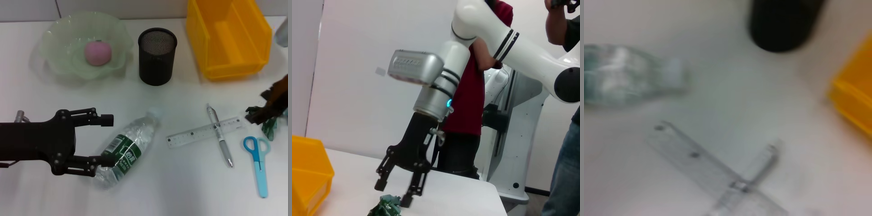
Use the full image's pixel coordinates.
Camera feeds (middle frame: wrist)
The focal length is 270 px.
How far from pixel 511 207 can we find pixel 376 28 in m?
1.762

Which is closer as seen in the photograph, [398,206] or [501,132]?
[398,206]

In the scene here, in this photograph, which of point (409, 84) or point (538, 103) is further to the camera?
point (538, 103)

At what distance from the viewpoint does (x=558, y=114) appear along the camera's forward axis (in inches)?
115.85

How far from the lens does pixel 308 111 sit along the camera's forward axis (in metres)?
0.846

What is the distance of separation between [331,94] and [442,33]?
384 millimetres

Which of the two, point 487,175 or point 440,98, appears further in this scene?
point 487,175

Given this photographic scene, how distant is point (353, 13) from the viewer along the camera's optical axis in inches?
32.34

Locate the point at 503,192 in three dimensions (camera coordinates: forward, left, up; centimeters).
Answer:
(209.1, -53.9, -63.5)

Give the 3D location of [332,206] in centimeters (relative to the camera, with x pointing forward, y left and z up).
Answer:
(53.4, 19.5, -18.9)

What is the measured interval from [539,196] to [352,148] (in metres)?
2.694

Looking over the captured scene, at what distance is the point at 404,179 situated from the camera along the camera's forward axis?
72.2 centimetres

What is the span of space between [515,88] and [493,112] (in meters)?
0.231

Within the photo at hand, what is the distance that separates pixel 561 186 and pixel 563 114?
1773 mm

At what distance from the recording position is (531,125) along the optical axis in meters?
2.019

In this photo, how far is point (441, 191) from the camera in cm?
69.4

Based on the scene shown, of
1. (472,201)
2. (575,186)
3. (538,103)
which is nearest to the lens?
(472,201)

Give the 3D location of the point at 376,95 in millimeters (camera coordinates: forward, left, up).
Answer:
(843, 174, 42)

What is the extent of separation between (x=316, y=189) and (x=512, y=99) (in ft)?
5.672

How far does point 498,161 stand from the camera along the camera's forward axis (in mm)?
2064

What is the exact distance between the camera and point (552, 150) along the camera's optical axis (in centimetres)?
299.8

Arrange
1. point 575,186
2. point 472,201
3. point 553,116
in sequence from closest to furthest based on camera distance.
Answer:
point 472,201
point 575,186
point 553,116

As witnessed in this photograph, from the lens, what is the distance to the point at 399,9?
822 mm
